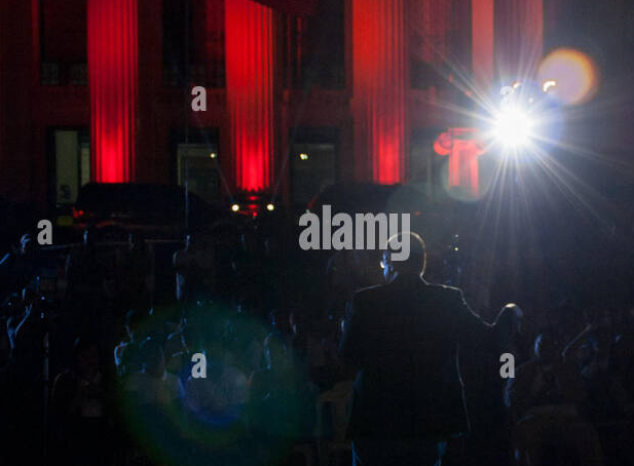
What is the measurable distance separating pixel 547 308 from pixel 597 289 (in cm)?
120

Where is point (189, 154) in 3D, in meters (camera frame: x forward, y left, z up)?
(27.19, 3.15, 1.94)

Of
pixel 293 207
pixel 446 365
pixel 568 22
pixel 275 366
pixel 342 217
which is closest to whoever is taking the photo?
pixel 446 365

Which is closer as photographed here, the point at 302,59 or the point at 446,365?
the point at 446,365

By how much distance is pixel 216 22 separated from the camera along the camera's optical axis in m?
28.3

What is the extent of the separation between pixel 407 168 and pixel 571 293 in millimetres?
14016

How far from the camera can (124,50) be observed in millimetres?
25458

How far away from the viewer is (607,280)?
503 inches

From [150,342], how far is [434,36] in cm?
2053

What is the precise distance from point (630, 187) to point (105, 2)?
659 inches

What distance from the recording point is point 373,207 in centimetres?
2039

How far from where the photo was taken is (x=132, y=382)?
8.78m

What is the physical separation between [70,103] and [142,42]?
2.39 meters

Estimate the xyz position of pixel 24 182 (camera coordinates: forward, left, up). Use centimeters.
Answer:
(2710, 719, 124)

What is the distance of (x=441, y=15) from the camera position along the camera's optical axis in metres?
28.2

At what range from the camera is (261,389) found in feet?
29.3

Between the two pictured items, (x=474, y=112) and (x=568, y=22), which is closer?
(x=568, y=22)

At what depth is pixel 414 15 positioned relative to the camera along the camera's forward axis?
28.1 metres

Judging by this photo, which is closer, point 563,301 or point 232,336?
point 232,336

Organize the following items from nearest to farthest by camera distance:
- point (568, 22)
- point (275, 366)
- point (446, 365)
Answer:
point (446, 365)
point (275, 366)
point (568, 22)

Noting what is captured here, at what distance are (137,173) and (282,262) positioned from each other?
33.8 ft

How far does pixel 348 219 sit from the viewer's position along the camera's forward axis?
1944 centimetres

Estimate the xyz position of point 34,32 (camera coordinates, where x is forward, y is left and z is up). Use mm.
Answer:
(27635, 7027, 4989)
